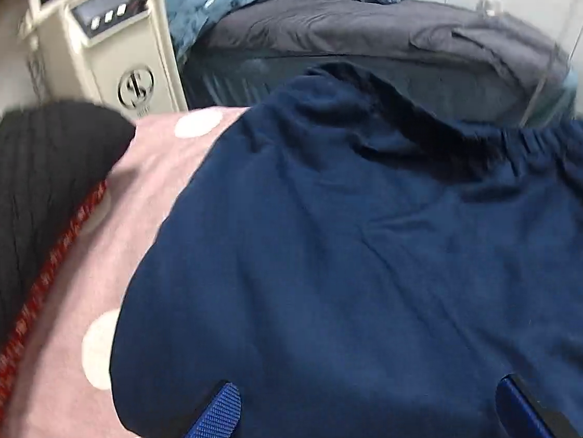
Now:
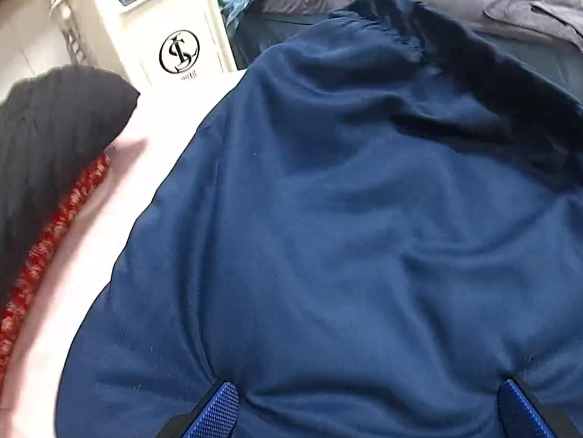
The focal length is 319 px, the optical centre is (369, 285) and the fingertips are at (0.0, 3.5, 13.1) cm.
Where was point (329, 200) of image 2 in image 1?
[307, 216]
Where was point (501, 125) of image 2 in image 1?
[418, 149]
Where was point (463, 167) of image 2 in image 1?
[395, 179]
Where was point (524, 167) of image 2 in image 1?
[434, 173]
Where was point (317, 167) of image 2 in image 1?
[296, 192]
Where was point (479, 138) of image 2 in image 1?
[405, 158]
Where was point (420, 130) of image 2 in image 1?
[369, 156]
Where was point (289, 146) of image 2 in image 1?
[273, 176]
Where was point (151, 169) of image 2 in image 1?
[148, 194]
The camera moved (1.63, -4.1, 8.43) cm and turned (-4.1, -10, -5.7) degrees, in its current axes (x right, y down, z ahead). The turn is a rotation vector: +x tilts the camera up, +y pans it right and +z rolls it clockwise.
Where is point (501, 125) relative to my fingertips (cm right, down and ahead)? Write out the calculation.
Match in image 1: (418, 149)
Lens distortion: too large to triangulate
Depth by eye ≈ 16.0 cm
Right of the camera ≈ 7.8 cm
Down from the camera ≈ -9.5 cm
From the fingertips = (right, down, depth) - fingertips = (7.8, -9.5, 16.0) - (0.0, 3.5, 13.1) = (7.8, -13.0, 2.9) cm
Between the fingers? no
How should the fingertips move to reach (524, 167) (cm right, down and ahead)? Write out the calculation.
Match in image 1: (434, 173)
Lens distortion: too large to triangulate
Depth by eye ≈ 15.8 cm
Right of the camera ≈ 8.9 cm
Down from the camera ≈ -6.7 cm
From the fingertips = (right, down, depth) - fingertips = (8.9, -6.7, 15.8) - (0.0, 3.5, 13.1) = (8.9, -10.2, 2.7) cm
Between the fingers? no
